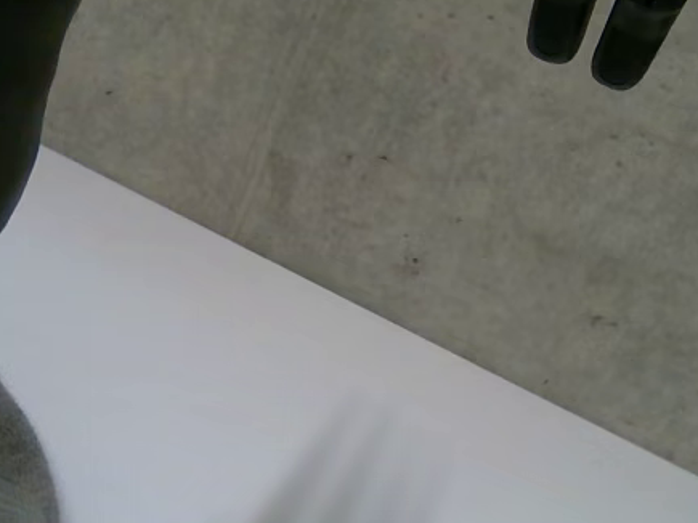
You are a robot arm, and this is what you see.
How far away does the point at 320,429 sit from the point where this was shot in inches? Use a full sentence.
The point at 320,429 sits 19.5 inches from the camera.

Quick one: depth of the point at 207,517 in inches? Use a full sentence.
From the lens, the point at 207,517 is about 14.8 inches away.

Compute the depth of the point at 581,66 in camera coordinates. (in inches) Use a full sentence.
The range from the camera to the point at 581,66 is 23.9 inches.

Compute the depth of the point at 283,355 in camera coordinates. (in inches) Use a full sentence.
Measured from the camera, the point at 283,355 is 22.5 inches away.

